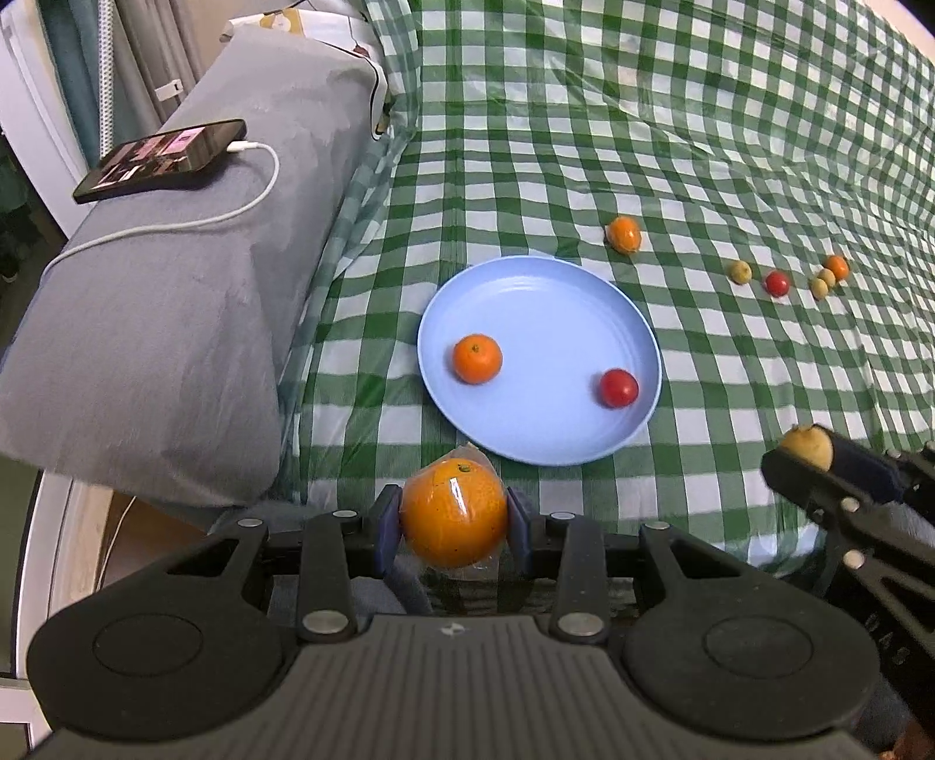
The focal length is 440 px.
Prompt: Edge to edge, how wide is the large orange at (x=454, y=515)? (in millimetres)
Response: 35 mm

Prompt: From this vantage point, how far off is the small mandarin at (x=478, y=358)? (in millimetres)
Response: 323 mm

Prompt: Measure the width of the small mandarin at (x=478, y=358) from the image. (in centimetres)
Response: 3.9 cm

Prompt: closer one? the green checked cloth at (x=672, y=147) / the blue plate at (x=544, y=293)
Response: the blue plate

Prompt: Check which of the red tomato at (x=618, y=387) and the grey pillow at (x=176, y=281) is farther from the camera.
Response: the red tomato

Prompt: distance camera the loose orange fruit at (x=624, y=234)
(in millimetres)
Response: 418 mm

